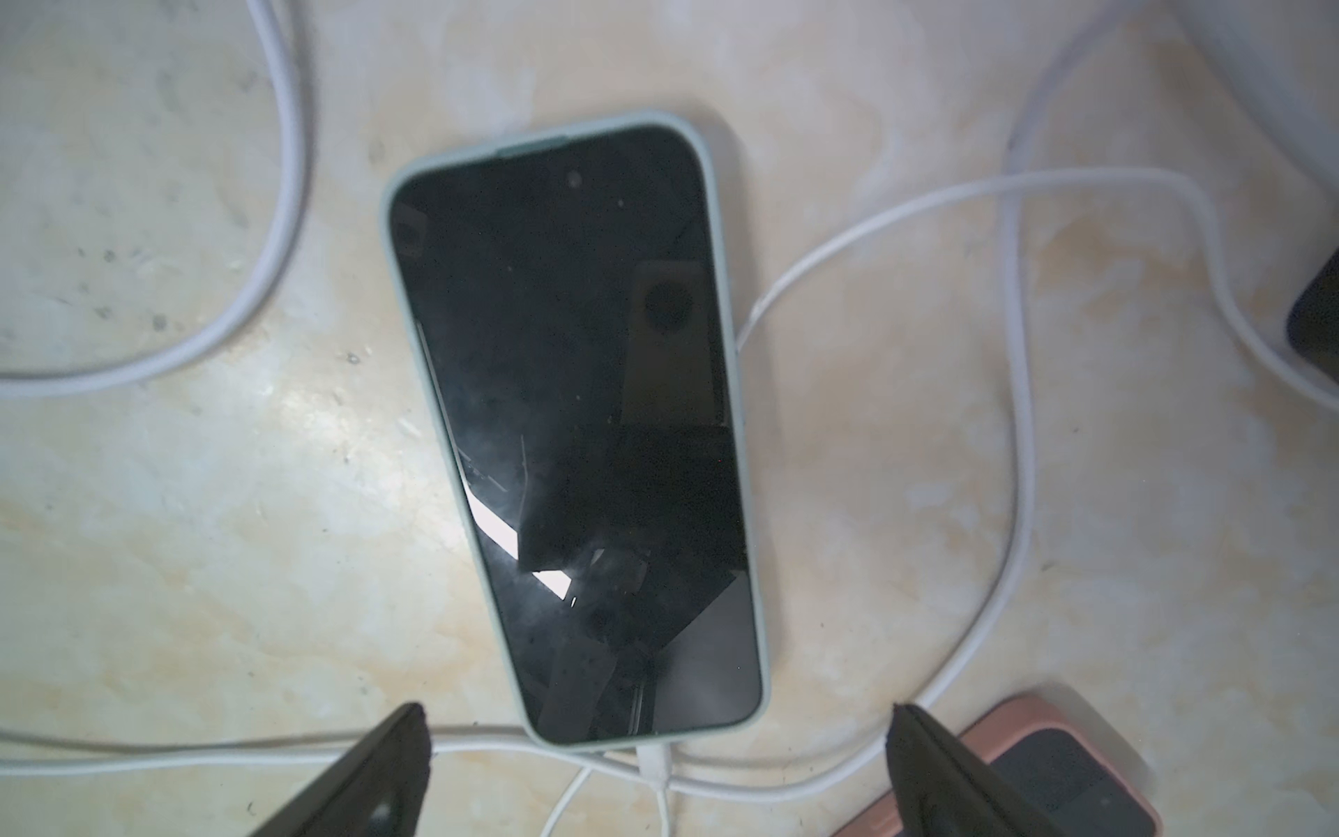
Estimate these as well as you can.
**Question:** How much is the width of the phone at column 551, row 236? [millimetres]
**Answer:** 76 mm

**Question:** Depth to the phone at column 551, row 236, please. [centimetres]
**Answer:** 10.8 cm

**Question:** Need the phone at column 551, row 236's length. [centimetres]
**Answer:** 15.4 cm

